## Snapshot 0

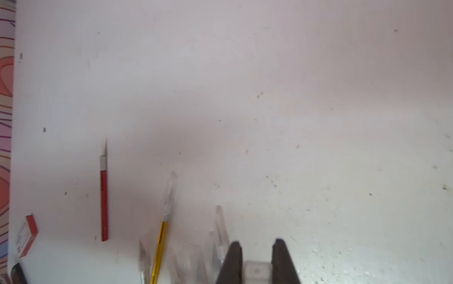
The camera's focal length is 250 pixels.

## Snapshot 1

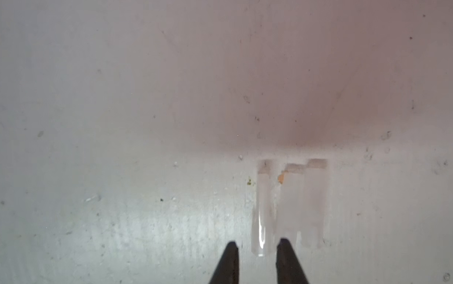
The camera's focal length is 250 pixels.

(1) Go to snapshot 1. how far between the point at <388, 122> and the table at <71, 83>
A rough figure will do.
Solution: 7 inches
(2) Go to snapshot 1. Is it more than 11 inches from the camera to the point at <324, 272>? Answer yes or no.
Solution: no
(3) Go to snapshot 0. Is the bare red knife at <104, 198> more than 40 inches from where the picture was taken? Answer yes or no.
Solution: no
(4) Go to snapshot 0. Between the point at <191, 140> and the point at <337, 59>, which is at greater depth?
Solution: the point at <191, 140>
